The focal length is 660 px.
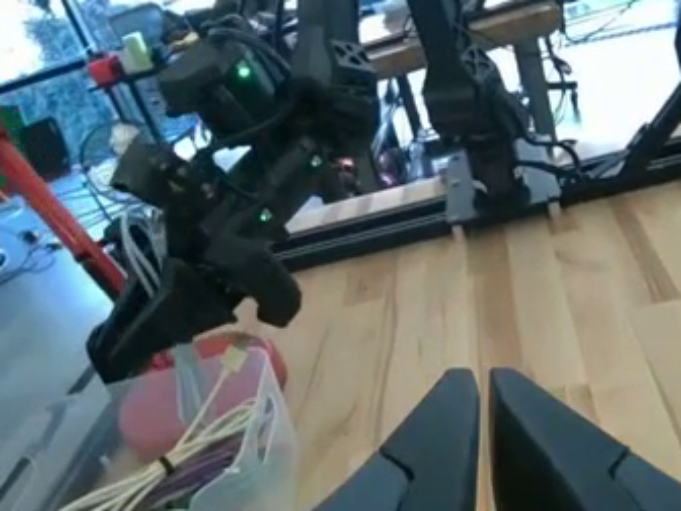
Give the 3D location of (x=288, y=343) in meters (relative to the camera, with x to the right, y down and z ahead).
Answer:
(-0.048, 0.087, 0.648)

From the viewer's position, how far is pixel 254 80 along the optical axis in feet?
1.522

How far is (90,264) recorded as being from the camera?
0.529 metres

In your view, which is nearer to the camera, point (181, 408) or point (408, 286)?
point (181, 408)

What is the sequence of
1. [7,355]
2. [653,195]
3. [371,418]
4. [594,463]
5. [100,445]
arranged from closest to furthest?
[594,463]
[371,418]
[100,445]
[653,195]
[7,355]

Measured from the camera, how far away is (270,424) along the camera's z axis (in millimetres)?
452

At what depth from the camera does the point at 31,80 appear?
4.867 m

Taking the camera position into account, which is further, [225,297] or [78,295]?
[78,295]

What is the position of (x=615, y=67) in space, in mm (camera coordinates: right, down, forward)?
(1456, -995, 3367)

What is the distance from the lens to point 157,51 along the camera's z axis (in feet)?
12.805

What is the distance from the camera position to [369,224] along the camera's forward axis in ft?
2.626

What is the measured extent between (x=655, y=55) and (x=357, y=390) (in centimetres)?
346.6

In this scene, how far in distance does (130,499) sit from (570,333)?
1.108ft

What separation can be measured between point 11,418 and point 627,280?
256.4 cm

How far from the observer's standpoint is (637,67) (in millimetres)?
3286

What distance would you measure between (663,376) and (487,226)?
31.9 centimetres

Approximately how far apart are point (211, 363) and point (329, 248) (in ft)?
0.977

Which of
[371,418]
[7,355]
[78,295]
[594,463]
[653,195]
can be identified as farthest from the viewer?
[78,295]

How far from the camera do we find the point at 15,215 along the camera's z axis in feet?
15.236

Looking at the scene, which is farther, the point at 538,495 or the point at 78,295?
the point at 78,295

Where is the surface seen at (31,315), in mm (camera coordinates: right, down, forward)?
(-1508, 302, 3434)

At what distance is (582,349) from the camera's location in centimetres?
48.0

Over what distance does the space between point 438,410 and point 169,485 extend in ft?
1.357
